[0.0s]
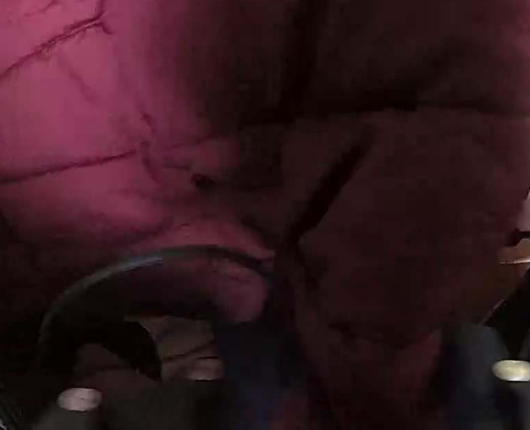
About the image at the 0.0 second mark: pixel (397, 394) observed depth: 8.7 cm.
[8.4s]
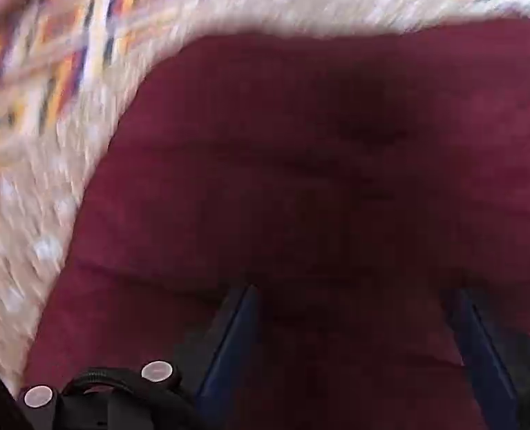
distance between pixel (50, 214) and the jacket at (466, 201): 22.3 cm.
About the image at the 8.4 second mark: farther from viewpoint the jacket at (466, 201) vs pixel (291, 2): Pixel (291, 2).
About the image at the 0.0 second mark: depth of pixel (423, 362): 8.5 cm.
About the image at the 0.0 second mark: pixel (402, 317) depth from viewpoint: 8.4 cm.
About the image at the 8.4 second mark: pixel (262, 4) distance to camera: 34.9 cm.
